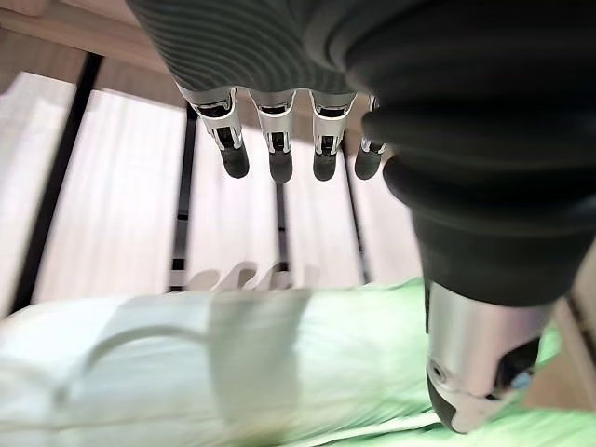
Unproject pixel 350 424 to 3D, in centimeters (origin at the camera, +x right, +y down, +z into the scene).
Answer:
(2.1, 8.0, 12.7)

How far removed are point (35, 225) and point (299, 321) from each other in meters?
0.168

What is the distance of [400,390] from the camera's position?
0.133 m

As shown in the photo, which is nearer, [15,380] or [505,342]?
[505,342]

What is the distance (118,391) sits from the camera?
0.363ft

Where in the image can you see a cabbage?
(241, 364)

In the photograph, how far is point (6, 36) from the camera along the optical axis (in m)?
0.196

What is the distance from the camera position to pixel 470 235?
0.051 m

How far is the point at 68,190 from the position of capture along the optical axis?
0.188 m

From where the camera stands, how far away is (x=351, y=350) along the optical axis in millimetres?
134

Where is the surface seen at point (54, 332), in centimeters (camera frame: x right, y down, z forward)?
(-9.8, 3.6, 11.5)

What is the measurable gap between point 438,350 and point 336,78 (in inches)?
3.04

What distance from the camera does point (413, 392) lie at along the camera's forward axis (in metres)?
0.135

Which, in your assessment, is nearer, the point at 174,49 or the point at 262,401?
the point at 174,49

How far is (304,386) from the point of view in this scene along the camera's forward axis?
123 mm

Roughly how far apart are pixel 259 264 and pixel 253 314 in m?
0.085

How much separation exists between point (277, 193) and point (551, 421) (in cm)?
22.5
